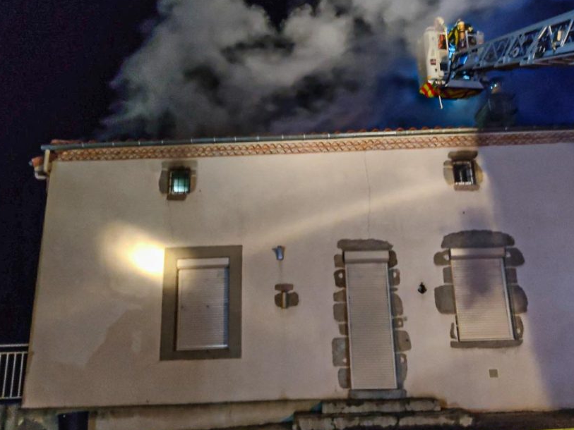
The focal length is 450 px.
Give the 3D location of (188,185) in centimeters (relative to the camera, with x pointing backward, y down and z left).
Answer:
(-867, -58, 188)

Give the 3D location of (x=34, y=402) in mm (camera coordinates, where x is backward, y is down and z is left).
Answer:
(-7914, 3179, 4273)

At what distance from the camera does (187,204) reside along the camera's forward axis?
28.2ft

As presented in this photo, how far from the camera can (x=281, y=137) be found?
8523mm

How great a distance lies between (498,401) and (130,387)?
6300mm

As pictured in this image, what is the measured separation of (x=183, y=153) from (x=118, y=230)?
1878 mm

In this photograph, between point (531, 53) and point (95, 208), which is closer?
point (531, 53)

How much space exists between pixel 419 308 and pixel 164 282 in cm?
463

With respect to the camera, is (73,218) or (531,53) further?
(73,218)

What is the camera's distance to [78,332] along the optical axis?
817 centimetres

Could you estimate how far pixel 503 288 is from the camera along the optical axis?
7.92 metres

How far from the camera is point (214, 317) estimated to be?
26.6 feet

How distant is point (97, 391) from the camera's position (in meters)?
7.93

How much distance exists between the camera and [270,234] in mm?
8333

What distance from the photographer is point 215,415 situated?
784cm

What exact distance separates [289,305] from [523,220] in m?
4.61

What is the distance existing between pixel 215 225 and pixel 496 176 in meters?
5.41

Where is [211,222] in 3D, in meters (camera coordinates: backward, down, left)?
(-8.47, 0.13, 1.41)

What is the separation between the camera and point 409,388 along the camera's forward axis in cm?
766

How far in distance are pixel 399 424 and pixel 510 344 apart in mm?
2420
